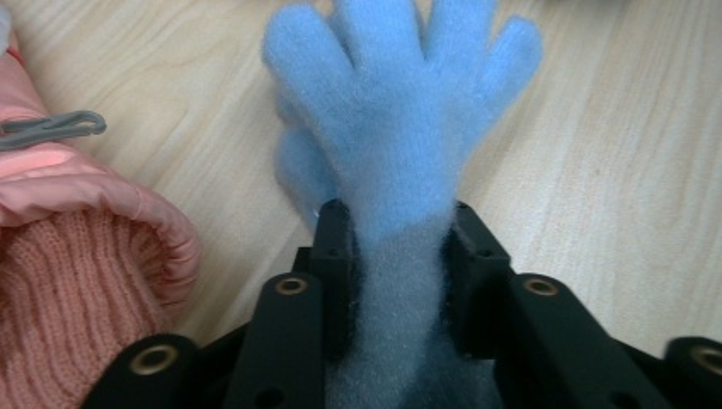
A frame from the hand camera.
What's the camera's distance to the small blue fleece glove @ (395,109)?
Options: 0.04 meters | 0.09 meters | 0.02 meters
0.09 meters
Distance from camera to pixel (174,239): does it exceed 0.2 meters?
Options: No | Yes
No
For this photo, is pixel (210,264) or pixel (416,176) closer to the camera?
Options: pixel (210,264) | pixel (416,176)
pixel (416,176)
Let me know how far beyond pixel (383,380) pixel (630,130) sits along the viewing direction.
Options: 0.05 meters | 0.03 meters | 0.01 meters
0.05 meters
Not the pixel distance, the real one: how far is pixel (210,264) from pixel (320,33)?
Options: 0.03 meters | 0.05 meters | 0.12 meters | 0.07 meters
0.07 meters
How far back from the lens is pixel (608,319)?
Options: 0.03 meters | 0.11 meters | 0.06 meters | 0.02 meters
0.11 meters
